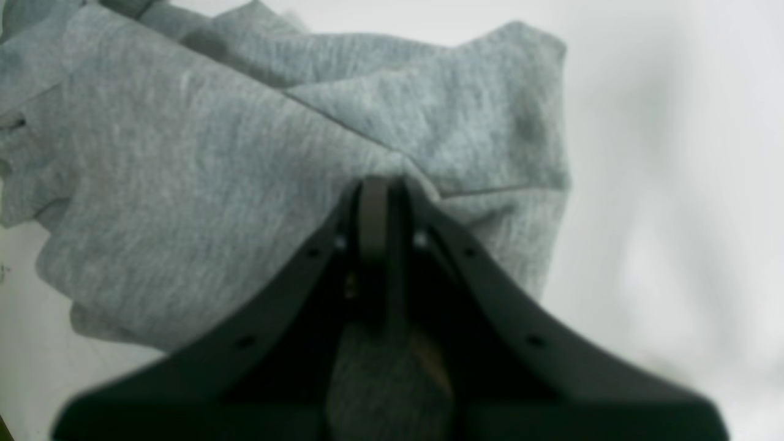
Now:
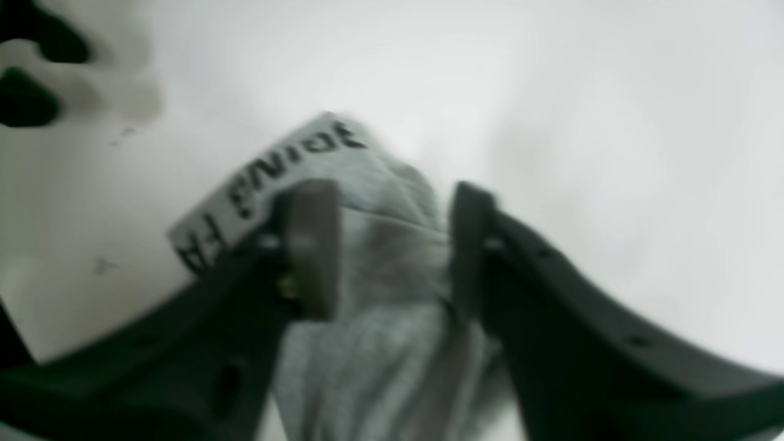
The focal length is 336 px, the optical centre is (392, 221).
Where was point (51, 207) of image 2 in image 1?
out of view
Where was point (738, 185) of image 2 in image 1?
out of view
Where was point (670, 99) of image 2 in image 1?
out of view
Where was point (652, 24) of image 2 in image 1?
out of view
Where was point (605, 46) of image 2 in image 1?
out of view
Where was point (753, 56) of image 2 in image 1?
out of view
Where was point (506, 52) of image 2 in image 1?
out of view
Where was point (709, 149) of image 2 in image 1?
out of view
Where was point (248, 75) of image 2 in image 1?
out of view
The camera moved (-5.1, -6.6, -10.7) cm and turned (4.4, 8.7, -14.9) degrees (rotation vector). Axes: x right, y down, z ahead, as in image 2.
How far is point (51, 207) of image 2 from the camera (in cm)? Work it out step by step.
In image 1: out of view, so can't triangulate
Depth by eye ≈ 28.2 cm
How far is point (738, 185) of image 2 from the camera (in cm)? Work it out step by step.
In image 1: out of view, so can't triangulate
Depth by eye ≈ 22.4 cm
